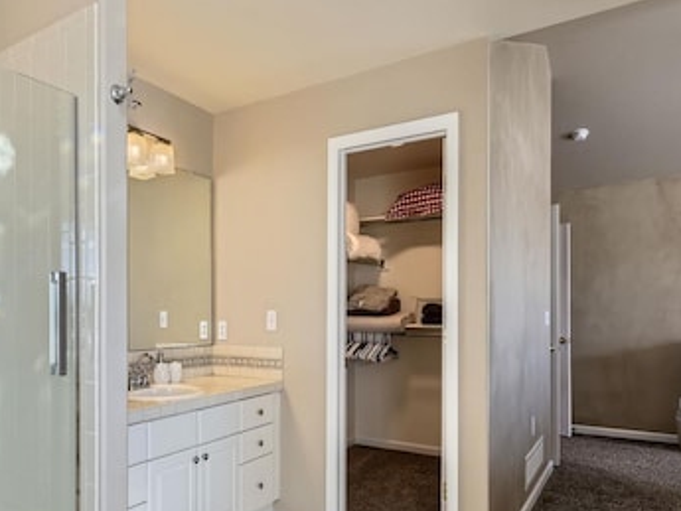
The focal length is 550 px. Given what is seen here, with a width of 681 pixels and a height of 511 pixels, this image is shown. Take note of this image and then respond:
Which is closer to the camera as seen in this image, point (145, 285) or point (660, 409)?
point (145, 285)

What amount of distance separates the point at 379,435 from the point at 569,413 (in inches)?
76.4

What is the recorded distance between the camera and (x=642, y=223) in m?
5.63

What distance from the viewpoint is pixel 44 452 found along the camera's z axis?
1.66m

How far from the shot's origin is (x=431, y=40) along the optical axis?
272 centimetres

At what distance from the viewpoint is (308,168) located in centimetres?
307

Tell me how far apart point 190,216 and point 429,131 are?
1364mm

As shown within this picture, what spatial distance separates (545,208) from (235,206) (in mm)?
1950

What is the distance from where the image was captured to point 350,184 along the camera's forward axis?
513 centimetres

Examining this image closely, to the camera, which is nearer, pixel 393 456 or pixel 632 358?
pixel 393 456

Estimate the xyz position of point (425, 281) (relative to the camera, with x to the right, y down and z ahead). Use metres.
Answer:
(0.67, 0.24, 4.81)

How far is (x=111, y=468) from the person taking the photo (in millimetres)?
1538

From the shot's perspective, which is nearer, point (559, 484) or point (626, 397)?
point (559, 484)

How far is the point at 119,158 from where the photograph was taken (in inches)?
65.8

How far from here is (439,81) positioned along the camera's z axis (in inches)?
110

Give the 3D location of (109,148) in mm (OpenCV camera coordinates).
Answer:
(-727, -331, 1641)

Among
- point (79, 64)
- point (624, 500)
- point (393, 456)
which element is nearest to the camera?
point (79, 64)

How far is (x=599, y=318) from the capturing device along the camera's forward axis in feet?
18.6

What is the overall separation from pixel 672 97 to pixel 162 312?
11.7 feet

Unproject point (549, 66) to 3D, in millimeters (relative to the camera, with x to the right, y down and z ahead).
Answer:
(1136, -1051, 3512)

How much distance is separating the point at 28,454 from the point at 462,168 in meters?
2.20

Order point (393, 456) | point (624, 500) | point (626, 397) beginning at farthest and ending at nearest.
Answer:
point (626, 397)
point (393, 456)
point (624, 500)

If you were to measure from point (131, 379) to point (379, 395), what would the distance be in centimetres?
276
